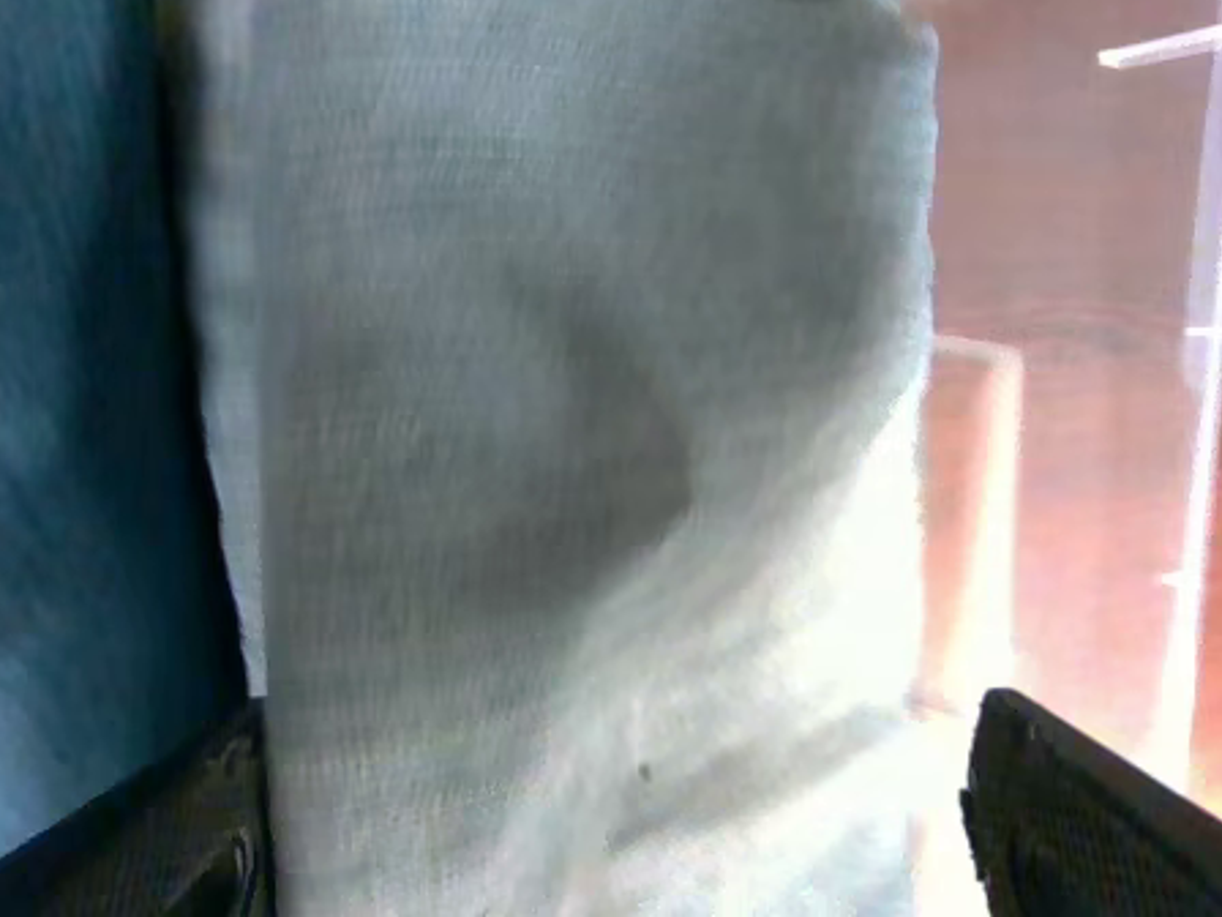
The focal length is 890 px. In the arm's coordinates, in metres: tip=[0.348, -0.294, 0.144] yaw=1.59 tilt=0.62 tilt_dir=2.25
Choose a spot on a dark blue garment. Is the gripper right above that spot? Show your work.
Dark blue garment: at (4, 648)
Going straight down, the gripper lands at: (348, 506)
Error right in the image ~ -0.062 m
Error up in the image ~ 0.003 m
Image right, in the arm's axes = (cos(yaw), sin(yaw)) = (cos(1.59), sin(1.59)) = (-0.019, 1.000)
Image up, in the arm's axes = (-sin(yaw), cos(yaw)) = (-1.000, -0.019)
Move = error right * image right + error up * image up = -0.062 * (-0.019, 1.000) + 0.003 * (-1.000, -0.019) = (-0.002, -0.062) m
New position = tip + move = (0.348, -0.294) + (-0.002, -0.062) = (0.346, -0.356) m
Distance to move = sqrt((-0.002)**2 + (-0.062)**2) = 0.062 m
Lined up (within 0.02 m)? 0.062 >= 0.02, so no
